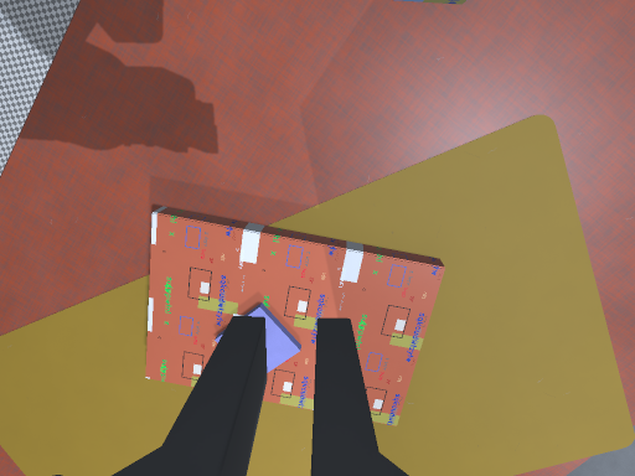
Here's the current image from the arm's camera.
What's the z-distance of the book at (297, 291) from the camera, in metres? 0.341m
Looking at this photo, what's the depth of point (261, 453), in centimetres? 42.7cm
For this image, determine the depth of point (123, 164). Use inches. 13.3in
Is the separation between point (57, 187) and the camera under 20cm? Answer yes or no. no
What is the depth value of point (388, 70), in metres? 0.299m
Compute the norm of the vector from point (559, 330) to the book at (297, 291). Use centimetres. 23.6cm
